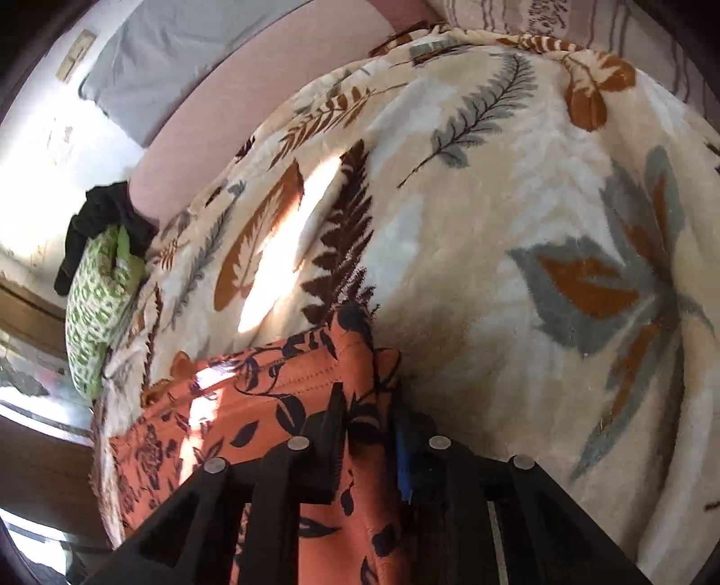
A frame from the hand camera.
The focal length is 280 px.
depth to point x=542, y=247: 11.8 centimetres
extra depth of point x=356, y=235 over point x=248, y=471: 12.3 centimetres
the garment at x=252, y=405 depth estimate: 15.6 centimetres
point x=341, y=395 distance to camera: 10.7 centimetres
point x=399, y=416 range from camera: 9.5 centimetres
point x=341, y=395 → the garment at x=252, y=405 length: 8.1 centimetres
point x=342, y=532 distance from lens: 9.0 centimetres
